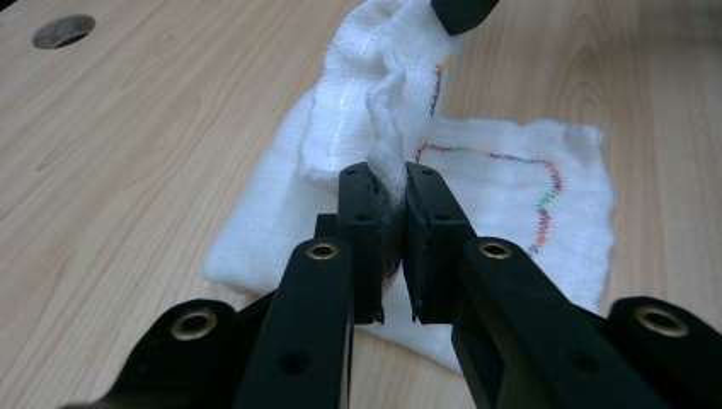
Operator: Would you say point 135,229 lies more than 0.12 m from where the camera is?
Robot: Yes.
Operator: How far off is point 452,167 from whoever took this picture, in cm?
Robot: 19.8 cm.
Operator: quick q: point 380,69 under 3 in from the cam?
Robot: No.
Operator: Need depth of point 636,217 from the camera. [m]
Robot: 0.176 m.
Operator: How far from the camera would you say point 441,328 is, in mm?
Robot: 154 mm.
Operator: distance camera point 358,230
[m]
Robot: 0.076 m.
